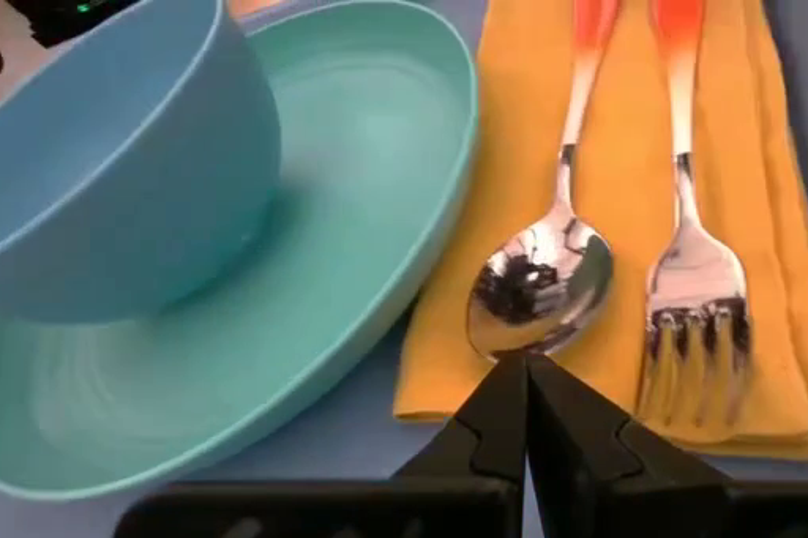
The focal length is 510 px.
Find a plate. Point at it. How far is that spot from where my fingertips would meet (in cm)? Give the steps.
Where the fingertips would meet: at (520, 374), depth: about 10.9 cm
Plate: at (112, 404), depth: about 20.1 cm
Forward = object depth - fingertip depth = 20.1 - 10.9 = 9.2 cm
Right of the fingertips: about -15.3 cm
Down from the fingertips: about 2.8 cm
Straight-line distance = sqrt(forward^2 + right^2 + down^2) = sqrt(9.2^2 + (-15.3)^2 + 2.8^2) = 18.1 cm
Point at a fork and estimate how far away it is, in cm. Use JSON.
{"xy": [698, 310], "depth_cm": 13.4}
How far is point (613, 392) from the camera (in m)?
0.131
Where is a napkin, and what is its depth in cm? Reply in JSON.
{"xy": [789, 426], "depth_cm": 10.7}
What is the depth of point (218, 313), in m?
0.216
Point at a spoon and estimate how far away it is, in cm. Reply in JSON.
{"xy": [537, 298], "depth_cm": 14.5}
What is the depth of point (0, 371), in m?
0.210
